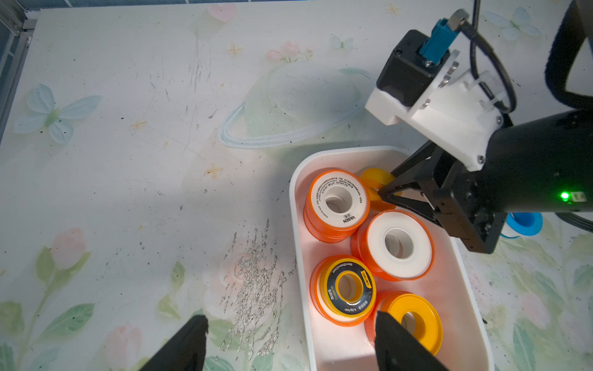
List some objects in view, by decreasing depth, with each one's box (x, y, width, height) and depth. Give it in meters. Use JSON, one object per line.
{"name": "orange tape roll", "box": [304, 169, 66, 74], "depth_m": 0.254}
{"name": "orange tape roll", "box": [309, 255, 67, 72], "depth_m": 0.229}
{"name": "orange tape roll", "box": [364, 291, 79, 64], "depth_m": 0.220}
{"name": "white plastic bin", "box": [290, 146, 204, 225], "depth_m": 0.204}

